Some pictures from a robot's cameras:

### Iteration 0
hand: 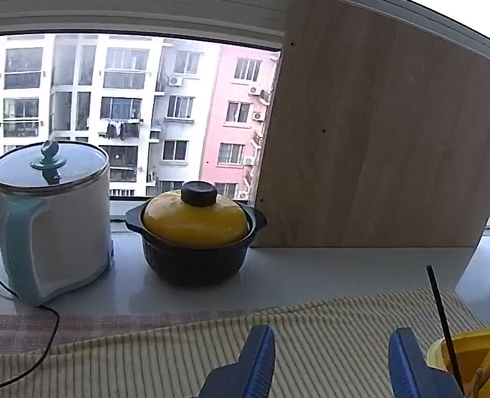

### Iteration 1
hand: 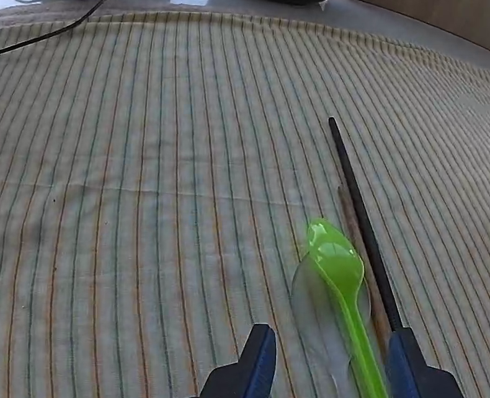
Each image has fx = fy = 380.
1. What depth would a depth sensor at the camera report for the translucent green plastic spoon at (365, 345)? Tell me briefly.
The camera is 5.6 in from the translucent green plastic spoon at (365, 345).
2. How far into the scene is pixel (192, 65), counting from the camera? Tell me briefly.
About 10.3 in from the camera.
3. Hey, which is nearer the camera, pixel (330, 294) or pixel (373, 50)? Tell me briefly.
That would be pixel (330, 294).
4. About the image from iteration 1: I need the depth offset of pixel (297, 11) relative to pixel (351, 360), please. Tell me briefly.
by 9.9 in
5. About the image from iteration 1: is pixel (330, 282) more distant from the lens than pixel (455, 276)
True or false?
False
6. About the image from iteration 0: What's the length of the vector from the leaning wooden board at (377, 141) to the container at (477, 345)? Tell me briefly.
About 15.8 in apart.
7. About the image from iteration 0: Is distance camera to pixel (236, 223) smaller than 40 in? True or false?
True
